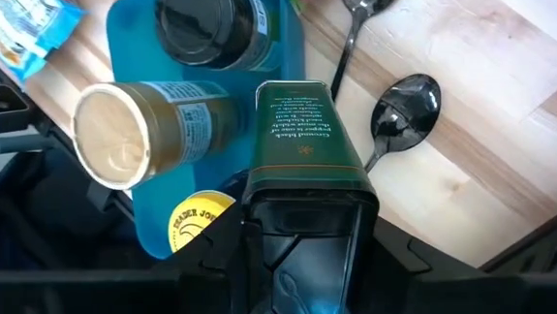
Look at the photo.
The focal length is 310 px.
distant one of the spot at pixel (169, 196), the spot at pixel (342, 243) = the spot at pixel (169, 196)
farther target (the spot at pixel (34, 48), the spot at pixel (426, 56)) = the spot at pixel (34, 48)
the spot at pixel (510, 86) depth = 19.9 centimeters
distance camera to the spot at pixel (245, 42) = 15.3 centimeters
the spot at pixel (391, 279) camera depth = 6.5 centimeters
the spot at pixel (245, 42) ↔ the spot at pixel (391, 279) distance = 12.6 centimeters
range the spot at pixel (34, 48) to the spot at pixel (169, 196) = 19.5 centimeters
